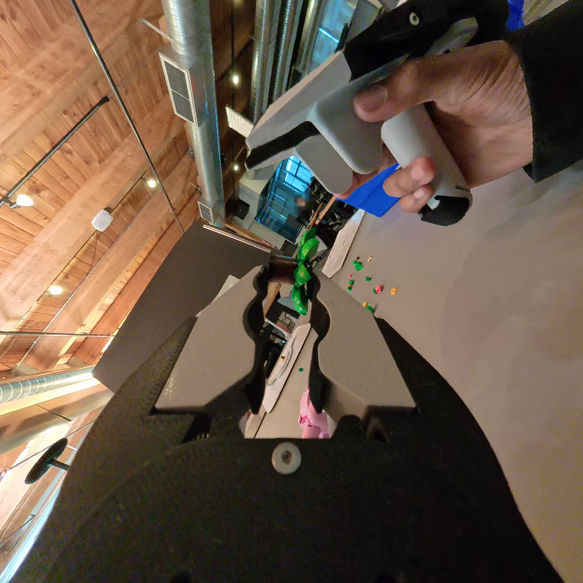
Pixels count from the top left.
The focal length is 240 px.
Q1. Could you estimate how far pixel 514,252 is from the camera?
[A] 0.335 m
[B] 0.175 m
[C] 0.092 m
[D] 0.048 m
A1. B

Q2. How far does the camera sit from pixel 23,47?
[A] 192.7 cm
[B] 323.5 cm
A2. A

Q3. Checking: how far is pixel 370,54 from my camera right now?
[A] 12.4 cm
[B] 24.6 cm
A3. A

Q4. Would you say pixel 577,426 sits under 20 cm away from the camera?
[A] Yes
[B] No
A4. A

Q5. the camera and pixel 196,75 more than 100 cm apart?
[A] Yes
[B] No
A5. A

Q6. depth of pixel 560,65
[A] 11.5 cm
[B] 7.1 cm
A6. A

